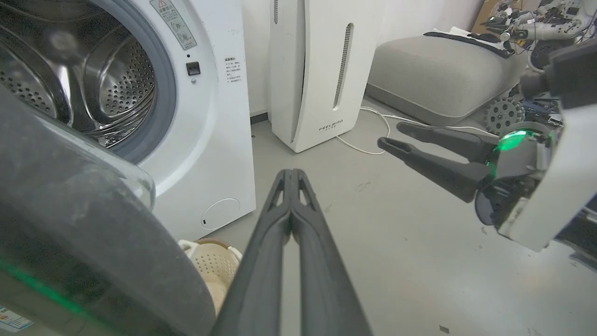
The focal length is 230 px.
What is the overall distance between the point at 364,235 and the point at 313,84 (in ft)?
1.756

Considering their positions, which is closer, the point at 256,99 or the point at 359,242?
the point at 359,242

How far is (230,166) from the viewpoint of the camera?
1.880 feet

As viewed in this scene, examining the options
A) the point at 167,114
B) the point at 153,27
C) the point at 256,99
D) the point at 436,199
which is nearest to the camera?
the point at 153,27

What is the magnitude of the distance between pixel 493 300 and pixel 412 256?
0.227m

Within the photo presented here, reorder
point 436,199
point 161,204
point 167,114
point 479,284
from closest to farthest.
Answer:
point 167,114 < point 161,204 < point 479,284 < point 436,199

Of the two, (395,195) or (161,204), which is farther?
(395,195)

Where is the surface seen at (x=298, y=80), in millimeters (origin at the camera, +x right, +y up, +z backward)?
(10, 285, -783)

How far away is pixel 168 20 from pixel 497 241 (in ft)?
3.502

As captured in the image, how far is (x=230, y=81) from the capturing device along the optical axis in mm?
444

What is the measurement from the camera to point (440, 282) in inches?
24.19

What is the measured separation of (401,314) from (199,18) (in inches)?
29.88

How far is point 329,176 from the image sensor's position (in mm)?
905

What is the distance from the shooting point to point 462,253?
685mm

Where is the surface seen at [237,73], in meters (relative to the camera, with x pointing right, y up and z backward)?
(-0.114, 0.173, -0.443)

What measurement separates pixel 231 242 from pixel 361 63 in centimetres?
78.9

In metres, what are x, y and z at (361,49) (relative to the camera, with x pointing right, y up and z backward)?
(0.244, 0.419, -0.830)

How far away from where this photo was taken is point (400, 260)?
0.652m

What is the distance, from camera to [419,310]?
0.557 metres

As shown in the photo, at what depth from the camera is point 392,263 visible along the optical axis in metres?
0.646

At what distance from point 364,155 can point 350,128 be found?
174 mm

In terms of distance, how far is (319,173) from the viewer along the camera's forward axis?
91.2 cm
